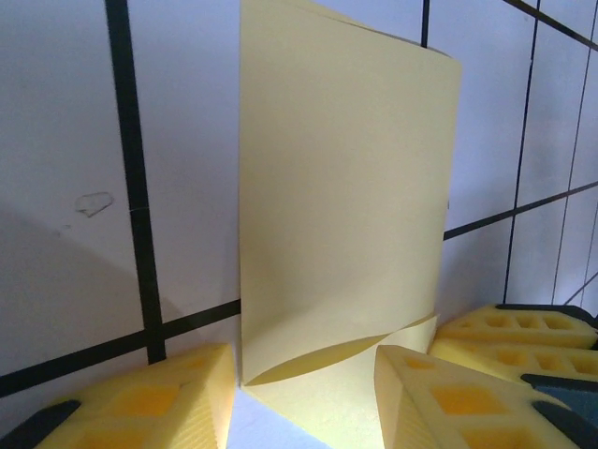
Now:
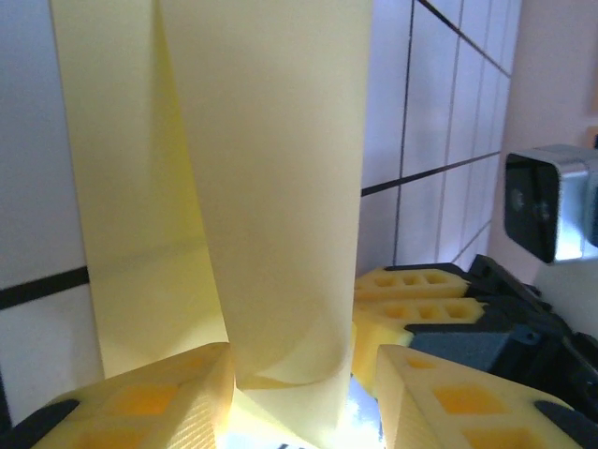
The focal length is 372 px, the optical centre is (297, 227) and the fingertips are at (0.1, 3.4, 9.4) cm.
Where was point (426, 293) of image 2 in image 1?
[546, 340]
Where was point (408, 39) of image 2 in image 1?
[528, 64]
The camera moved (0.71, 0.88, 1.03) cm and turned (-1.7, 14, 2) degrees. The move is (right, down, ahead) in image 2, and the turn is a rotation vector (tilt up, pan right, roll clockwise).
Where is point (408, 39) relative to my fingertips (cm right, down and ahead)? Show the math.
In image 1: (528, 64)
Lens distortion: small
Corrected for the turn = (528, 64) rotated by (1.7, -14, -2) degrees = (414, 63)
Shift in y = 63 - 39 = 24 px
Pixels from centre = 63 - 227 = -164 px
Depth = (focal length × move down - pixels from centre × move ahead) / shift = (372 × 0.88 - (-164) × 1.03) / 24 = (327.36 - (-168.92)) / 24 = 496.28 / 24 = 20.7 cm
Right of the camera = (x - centre x) × depth / focal length = (408 - 297) × 20.7 / 372 = 6.2 cm
Down from the camera = (y - centre y) × depth / focal length = (39 - 227) × 20.7 / 372 = -10.5 cm
Offset = (right, down, depth) - fingertips = (6.2, -10.5, 20.7) - (0.1, 3.4, 9.4) = (6.1, -13.9, 11.3) cm
Between the fingers? no
